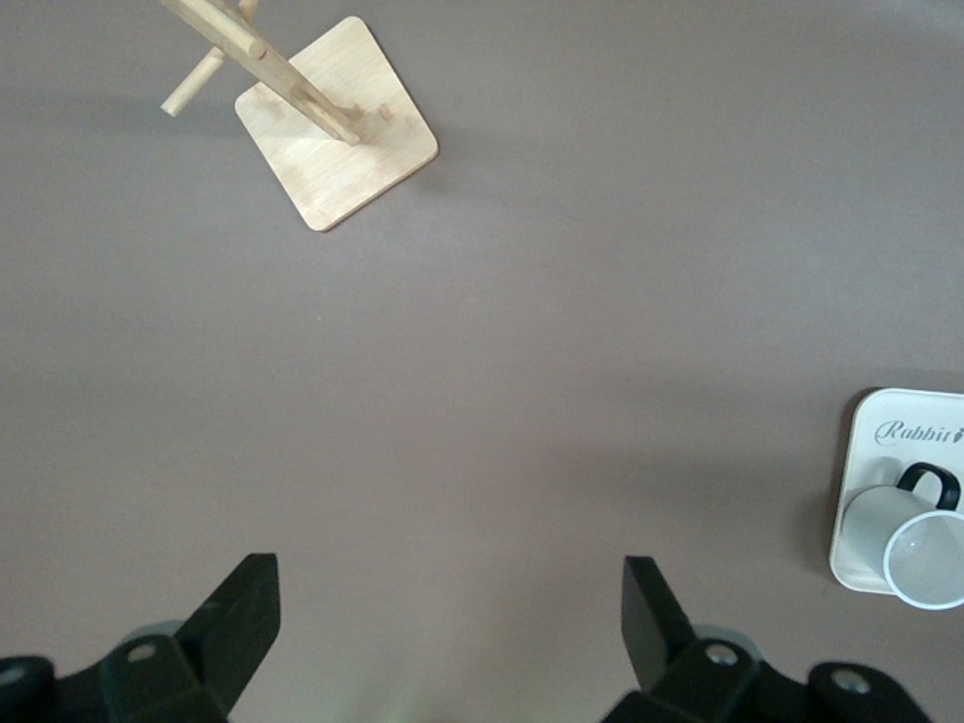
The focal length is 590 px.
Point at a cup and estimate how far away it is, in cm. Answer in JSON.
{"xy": [884, 523], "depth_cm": 54.8}
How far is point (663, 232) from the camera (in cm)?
59.6
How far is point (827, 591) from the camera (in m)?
0.629
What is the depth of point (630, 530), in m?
0.635
